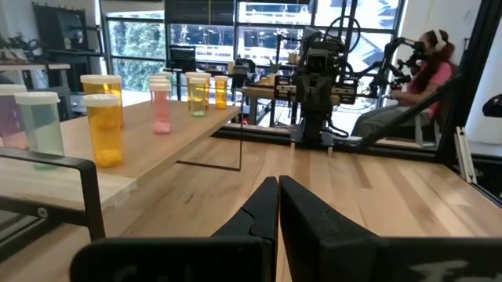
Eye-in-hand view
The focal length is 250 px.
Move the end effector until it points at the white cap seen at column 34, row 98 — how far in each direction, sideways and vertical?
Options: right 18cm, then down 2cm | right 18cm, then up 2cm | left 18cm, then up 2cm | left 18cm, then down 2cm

left 18cm, then up 2cm

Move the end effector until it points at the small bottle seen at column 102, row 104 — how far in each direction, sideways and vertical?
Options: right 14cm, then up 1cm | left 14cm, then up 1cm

left 14cm, then up 1cm

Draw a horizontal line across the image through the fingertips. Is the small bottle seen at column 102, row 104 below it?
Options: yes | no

no

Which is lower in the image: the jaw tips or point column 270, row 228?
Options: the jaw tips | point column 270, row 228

point column 270, row 228

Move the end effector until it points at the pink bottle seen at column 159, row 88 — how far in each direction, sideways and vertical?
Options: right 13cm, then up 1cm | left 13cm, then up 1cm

left 13cm, then up 1cm

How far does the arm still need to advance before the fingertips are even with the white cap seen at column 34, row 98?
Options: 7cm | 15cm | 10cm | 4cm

10cm

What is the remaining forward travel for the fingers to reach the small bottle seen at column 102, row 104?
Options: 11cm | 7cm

11cm

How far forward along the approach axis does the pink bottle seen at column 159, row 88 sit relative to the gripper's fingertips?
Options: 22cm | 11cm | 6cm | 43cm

22cm

